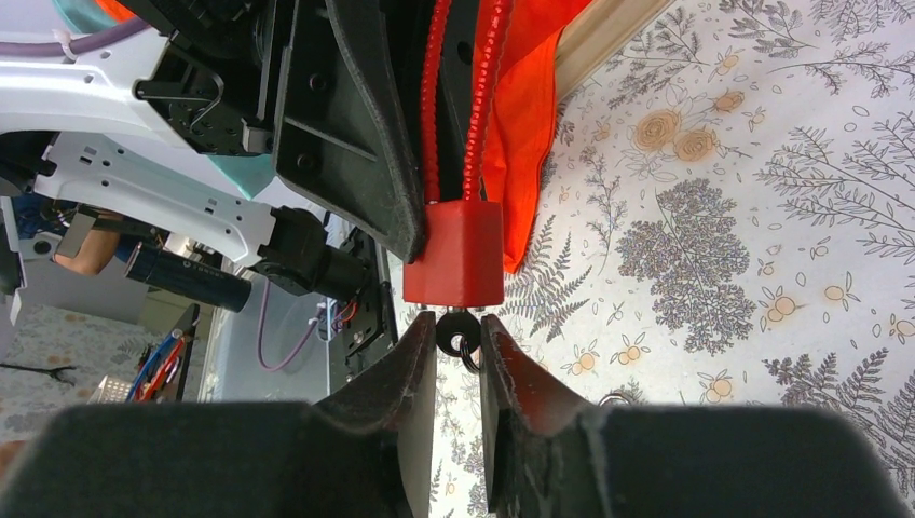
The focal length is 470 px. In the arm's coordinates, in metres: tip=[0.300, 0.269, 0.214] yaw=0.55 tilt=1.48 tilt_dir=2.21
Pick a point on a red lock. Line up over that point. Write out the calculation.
Red lock: at (452, 280)
Going straight down, the gripper lands at: (459, 321)
Error right in the image ≈ 0.013 m
Error up in the image ≈ 0.002 m
Image right, in the arm's axes = (cos(yaw), sin(yaw)) = (cos(0.55), sin(0.55)) = (0.853, 0.523)
Image up, in the arm's axes = (-sin(yaw), cos(yaw)) = (-0.523, 0.853)
Move = error right * image right + error up * image up = 0.013 * (0.853, 0.523) + 0.002 * (-0.523, 0.853) = (0.010, 0.009) m
New position = tip + move = (0.300, 0.269) + (0.010, 0.009) = (0.310, 0.278) m
Distance to move = sqrt(0.010^2 + 0.009^2) = 0.013 m
Already lined up (within 0.02 m)? 0.013 < 0.02, so yes
